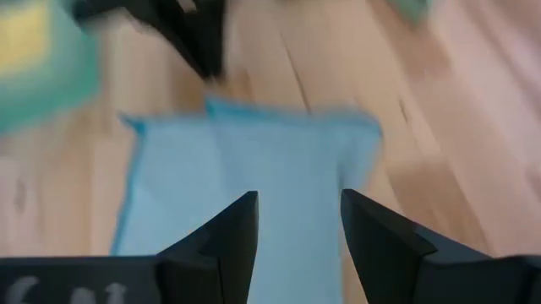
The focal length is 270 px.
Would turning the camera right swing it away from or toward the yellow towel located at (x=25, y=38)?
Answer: away from
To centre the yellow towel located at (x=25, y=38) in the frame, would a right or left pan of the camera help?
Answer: left
